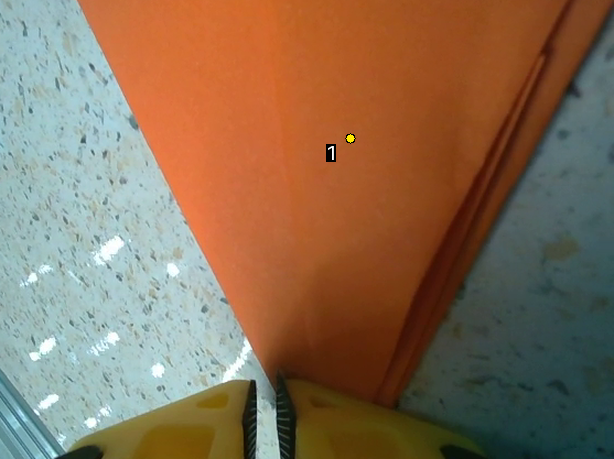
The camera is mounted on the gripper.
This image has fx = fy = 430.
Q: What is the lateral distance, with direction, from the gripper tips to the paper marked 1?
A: Right 0.011 m.
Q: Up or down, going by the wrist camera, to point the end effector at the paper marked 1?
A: Up.
